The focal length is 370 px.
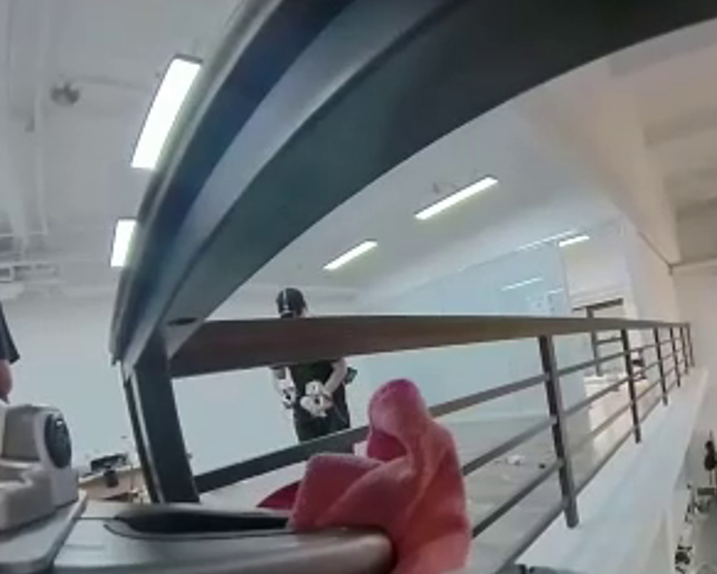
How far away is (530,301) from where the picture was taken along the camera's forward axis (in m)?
4.324

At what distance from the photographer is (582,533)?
0.962m

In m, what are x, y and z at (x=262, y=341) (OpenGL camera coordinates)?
(-0.151, -0.080, -0.614)

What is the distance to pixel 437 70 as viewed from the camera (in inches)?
5.30

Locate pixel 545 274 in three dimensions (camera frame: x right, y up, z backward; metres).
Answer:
(2.244, 0.236, -4.218)

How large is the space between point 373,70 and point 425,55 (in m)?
0.020

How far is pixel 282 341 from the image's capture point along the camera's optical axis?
634 mm

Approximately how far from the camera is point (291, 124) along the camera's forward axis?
156 mm

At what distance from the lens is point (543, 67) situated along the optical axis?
4.81 inches

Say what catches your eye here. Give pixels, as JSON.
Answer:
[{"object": "cloth", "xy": [380, 484]}]

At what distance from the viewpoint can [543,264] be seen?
4269 millimetres

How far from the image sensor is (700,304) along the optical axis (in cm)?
449.3
